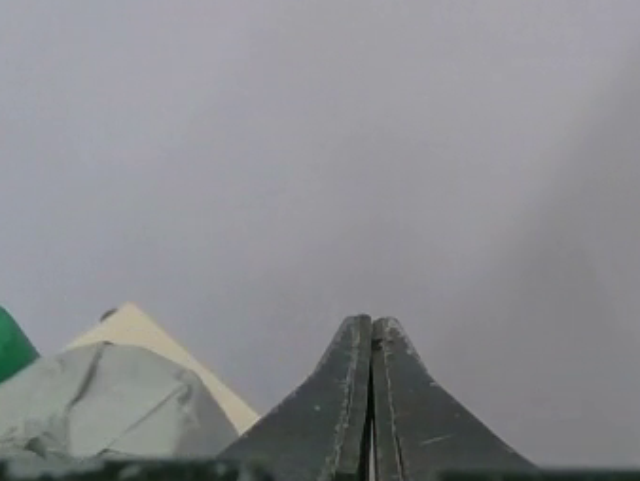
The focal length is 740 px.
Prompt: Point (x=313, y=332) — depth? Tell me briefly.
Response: Close to 28.5 inches.

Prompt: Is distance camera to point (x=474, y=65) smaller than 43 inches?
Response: yes

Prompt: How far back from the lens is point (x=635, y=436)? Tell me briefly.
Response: 25.7 inches, roughly.

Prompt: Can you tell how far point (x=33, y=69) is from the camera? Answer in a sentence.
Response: Point (x=33, y=69) sits about 26.0 inches away.

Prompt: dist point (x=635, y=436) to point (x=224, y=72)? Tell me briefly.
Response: Looks like 18.9 inches.

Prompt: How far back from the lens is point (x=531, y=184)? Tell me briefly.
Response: Depth: 21.5 inches.

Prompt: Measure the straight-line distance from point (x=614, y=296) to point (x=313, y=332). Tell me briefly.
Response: 11.3 inches or so.

